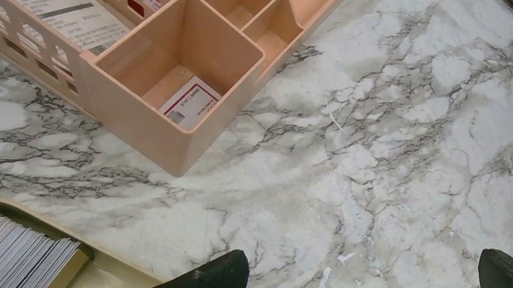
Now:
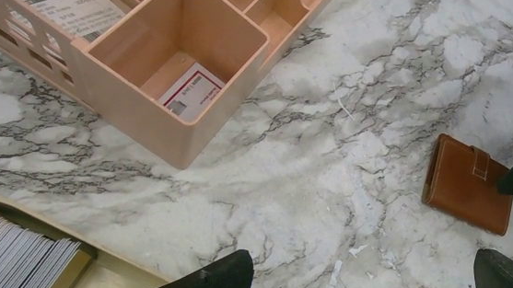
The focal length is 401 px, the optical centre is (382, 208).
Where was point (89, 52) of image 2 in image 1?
[96, 64]
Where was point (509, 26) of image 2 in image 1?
[495, 47]
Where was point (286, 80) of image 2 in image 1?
[281, 94]
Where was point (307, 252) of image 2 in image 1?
[297, 259]
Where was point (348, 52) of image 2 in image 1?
[340, 69]
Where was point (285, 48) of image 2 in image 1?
[280, 64]
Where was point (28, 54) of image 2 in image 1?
[35, 65]
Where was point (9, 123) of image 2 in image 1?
[14, 130]
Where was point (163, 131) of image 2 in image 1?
[162, 139]
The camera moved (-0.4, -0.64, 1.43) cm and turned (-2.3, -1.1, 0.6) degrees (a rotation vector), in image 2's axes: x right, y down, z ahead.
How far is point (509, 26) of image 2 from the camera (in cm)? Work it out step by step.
Same point in image 1: (495, 47)
Lens distortion: small
With the camera's turn undone = (495, 47) rotated by (2.3, 1.1, -0.6) degrees = (504, 26)
Parallax in x = 504 - 509 = -5 px, too small to triangulate
Depth ≈ 52.7 cm
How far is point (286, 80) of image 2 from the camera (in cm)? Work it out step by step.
Same point in image 1: (281, 94)
Lens distortion: small
With the camera's turn undone = (281, 94) rotated by (2.3, 1.1, -0.6) degrees = (287, 78)
Parallax in y = 78 - 80 = -2 px, too small to triangulate
Depth ≈ 35.5 cm
